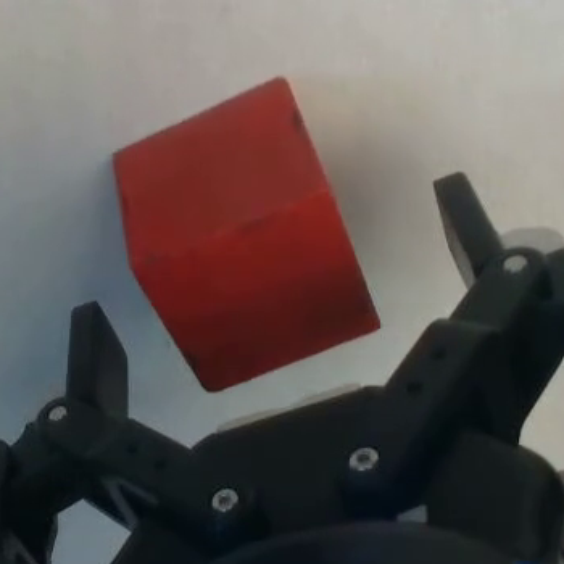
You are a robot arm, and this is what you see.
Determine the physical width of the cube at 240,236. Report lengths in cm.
5 centimetres
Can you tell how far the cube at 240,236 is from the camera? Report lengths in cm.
22 centimetres
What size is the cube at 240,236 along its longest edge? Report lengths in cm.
7 centimetres
